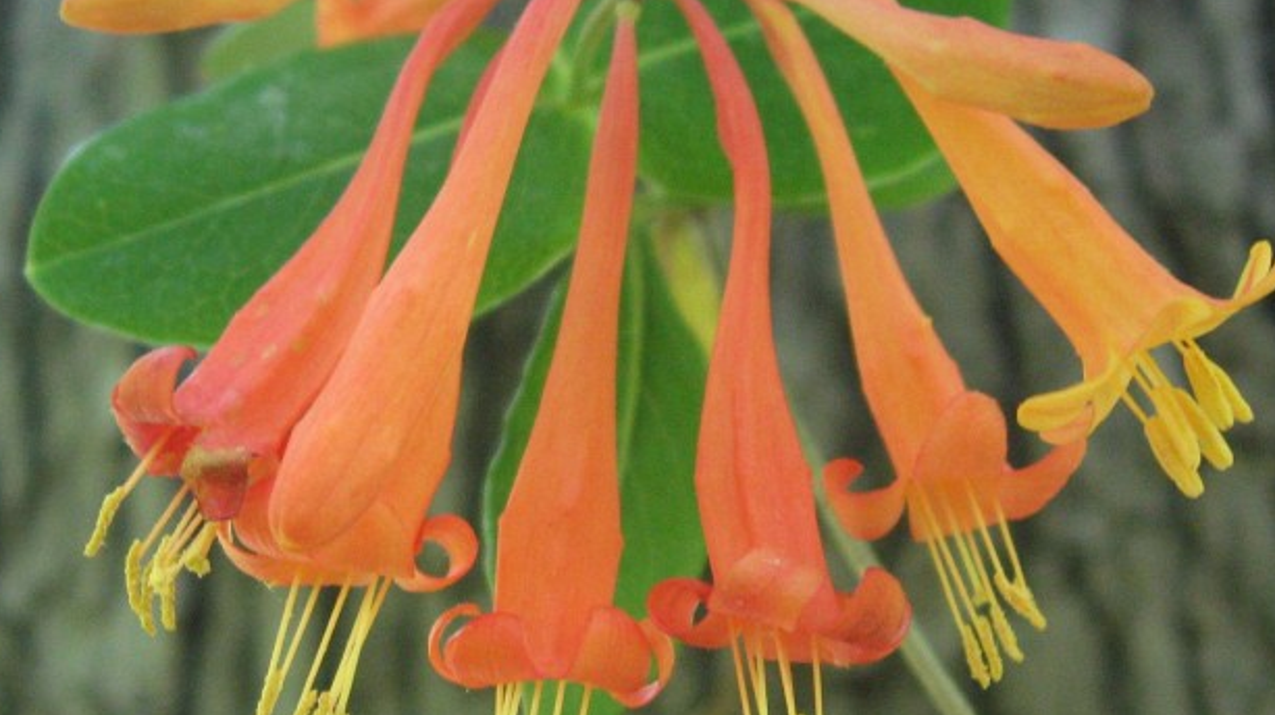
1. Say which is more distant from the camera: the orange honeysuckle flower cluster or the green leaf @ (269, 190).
The green leaf
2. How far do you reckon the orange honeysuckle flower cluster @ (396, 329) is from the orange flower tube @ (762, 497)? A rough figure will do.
1 inch
